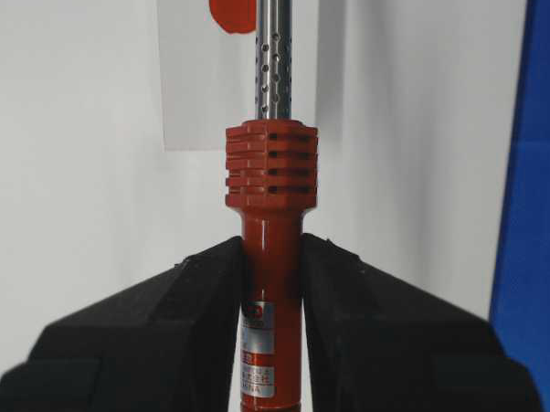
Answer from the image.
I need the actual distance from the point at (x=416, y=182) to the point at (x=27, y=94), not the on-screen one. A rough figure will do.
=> ~16 centimetres
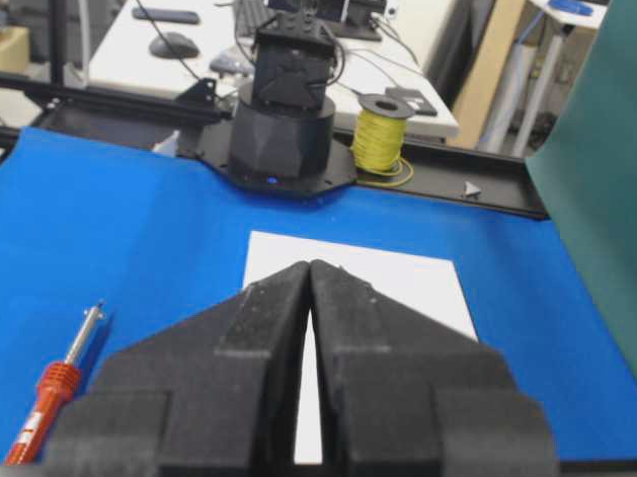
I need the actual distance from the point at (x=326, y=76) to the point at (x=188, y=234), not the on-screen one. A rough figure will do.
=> ~21 centimetres
